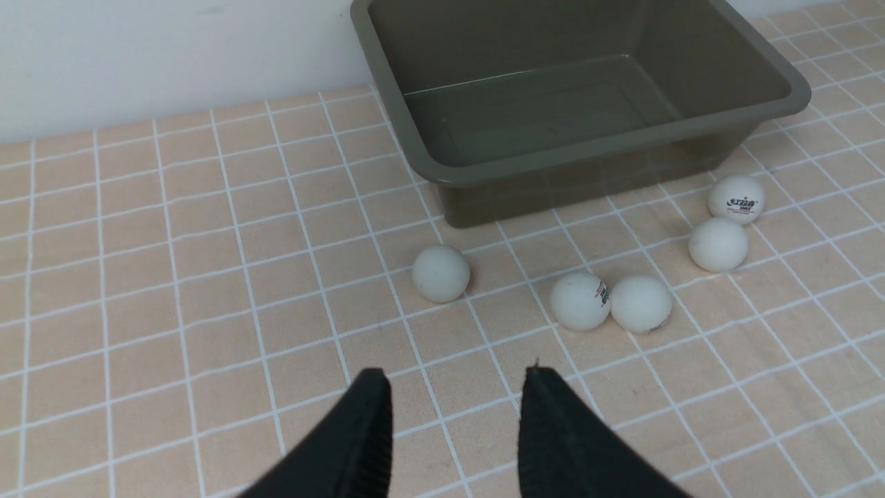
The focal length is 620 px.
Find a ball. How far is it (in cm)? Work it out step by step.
Location: (579, 294)
Edges: (550, 301), (610, 301)
Span in the image = 610 - 550 = 60 px
Physical span: about 3.9 cm
Depth = focal length * physical span / span in the image = 620 * 3.9 / 60 = 40.3 cm
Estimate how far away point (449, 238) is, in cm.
47.7
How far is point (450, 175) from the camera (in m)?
0.39
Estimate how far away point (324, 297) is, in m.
0.44
